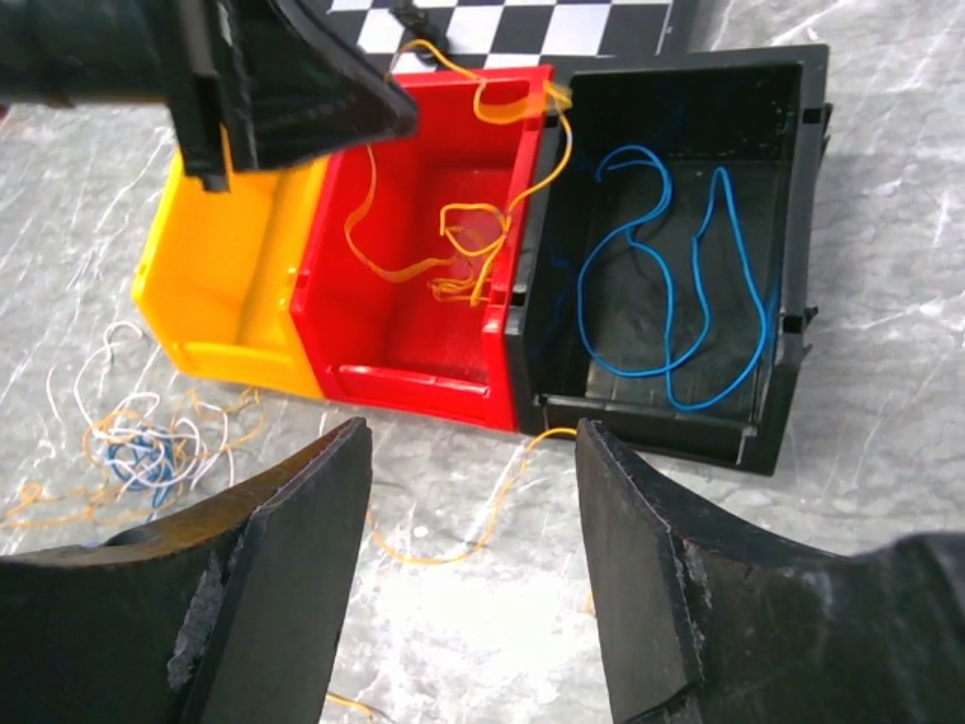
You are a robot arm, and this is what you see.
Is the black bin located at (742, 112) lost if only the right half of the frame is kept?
No.
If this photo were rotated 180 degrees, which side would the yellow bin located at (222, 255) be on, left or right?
Right.
